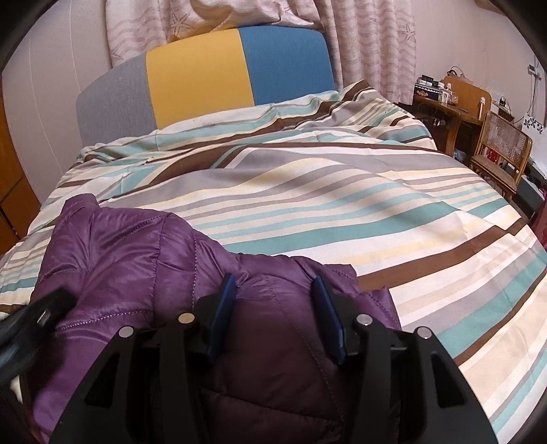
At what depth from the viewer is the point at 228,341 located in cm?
8.3

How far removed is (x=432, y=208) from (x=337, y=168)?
10.6 cm

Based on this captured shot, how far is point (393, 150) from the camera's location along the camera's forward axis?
0.263m

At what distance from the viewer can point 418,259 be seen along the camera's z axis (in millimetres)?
144

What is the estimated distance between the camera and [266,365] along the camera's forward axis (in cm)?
7.2

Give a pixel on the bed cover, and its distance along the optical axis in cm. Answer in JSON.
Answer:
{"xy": [342, 205], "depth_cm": 19.2}

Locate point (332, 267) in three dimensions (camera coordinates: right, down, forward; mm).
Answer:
(39, 26, 133)

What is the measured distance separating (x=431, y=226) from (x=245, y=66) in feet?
2.640

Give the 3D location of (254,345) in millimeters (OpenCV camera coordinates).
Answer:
(-8, 51, 81)

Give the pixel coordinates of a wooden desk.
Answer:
[452, 107]

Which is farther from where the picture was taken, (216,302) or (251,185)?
(251,185)

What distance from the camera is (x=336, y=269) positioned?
0.434ft

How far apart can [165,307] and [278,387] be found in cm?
6.9

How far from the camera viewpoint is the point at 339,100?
0.646 m

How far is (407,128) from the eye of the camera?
46.5 cm

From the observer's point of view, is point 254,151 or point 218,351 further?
point 254,151

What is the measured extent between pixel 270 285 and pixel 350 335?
5.7cm

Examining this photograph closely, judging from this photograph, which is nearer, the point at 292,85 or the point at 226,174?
the point at 226,174

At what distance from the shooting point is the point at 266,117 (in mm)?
676
